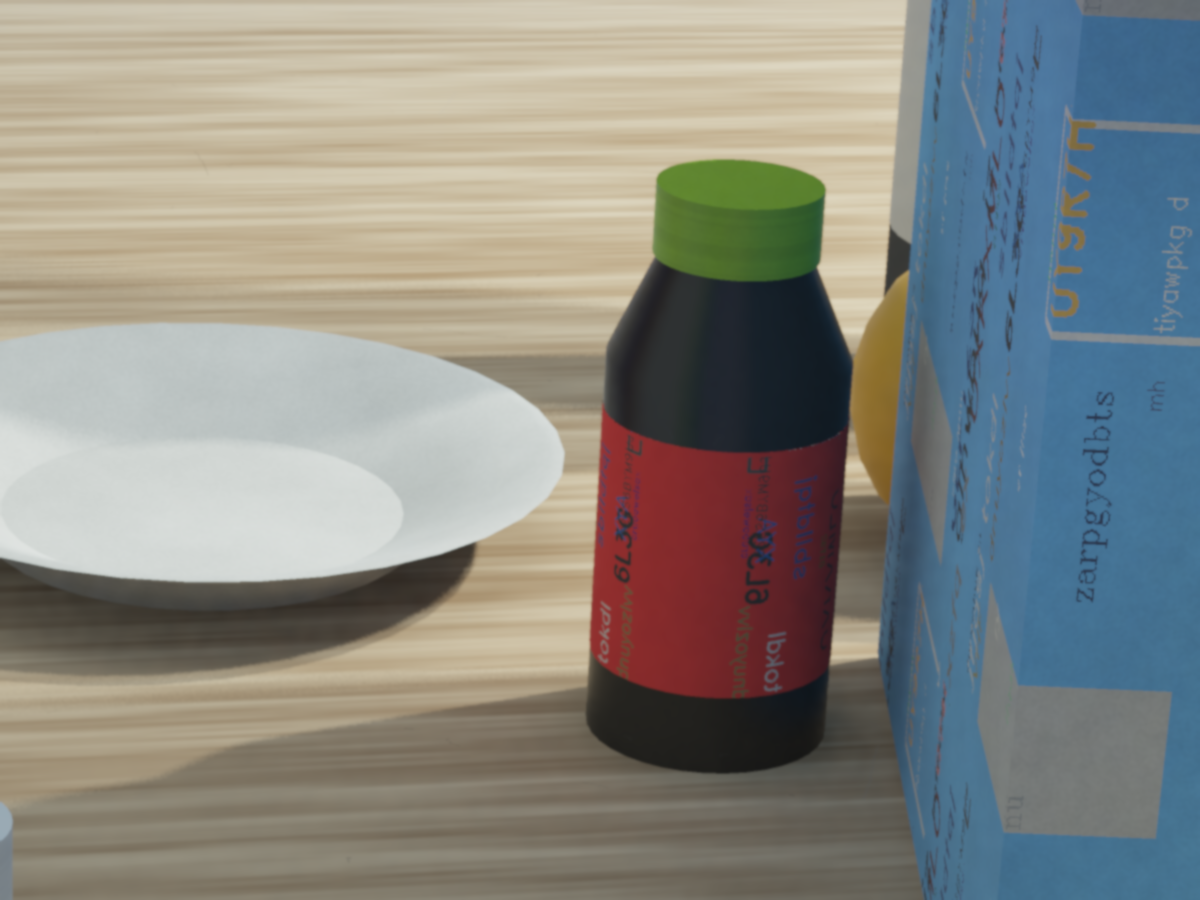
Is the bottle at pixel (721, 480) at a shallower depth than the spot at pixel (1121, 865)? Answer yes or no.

No

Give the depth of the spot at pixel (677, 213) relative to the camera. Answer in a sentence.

From where the picture was taken, the spot at pixel (677, 213) is about 0.710 m away.

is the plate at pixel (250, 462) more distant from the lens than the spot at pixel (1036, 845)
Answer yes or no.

Yes

